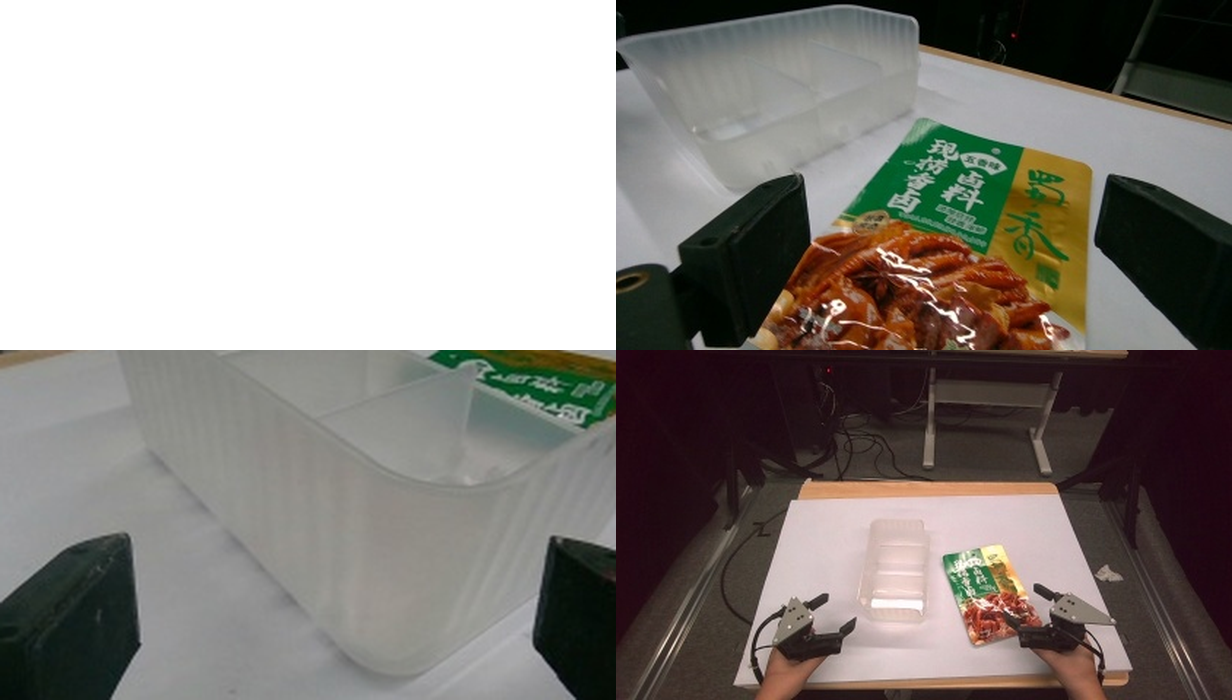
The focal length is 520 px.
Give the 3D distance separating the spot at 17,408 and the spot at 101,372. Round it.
Around 7 cm.
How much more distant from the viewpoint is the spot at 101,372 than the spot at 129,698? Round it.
My estimate is 21 cm.
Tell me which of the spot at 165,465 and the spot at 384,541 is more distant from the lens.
The spot at 165,465 sits farther back.
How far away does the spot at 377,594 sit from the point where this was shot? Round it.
That's 16 cm.
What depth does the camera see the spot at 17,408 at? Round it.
Around 34 cm.
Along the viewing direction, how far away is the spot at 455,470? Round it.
Its depth is about 28 cm.
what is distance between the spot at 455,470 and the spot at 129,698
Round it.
They're about 19 cm apart.
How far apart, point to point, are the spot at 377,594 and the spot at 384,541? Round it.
2 cm or so.
